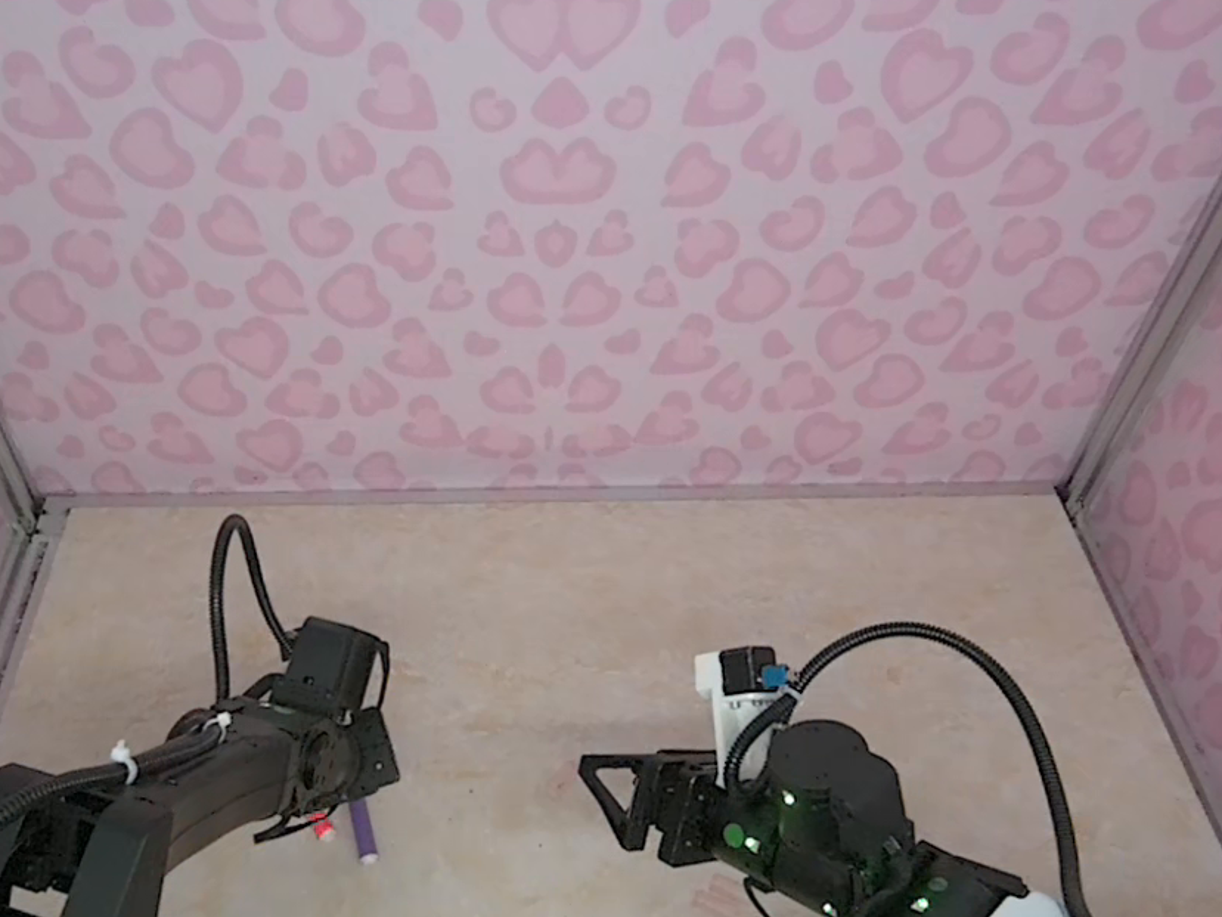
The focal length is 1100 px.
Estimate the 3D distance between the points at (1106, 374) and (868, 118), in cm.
41.6
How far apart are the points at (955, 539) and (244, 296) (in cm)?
79.1
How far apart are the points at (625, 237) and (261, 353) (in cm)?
38.1
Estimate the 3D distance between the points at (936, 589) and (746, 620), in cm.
20.8
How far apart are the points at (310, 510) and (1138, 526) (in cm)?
89.1
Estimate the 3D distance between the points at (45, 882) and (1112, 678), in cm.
98.1
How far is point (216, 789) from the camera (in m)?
0.61
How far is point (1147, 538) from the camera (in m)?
1.15
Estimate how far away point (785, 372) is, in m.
1.15
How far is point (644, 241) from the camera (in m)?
1.04
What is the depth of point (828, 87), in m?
0.93
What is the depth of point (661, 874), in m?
0.94
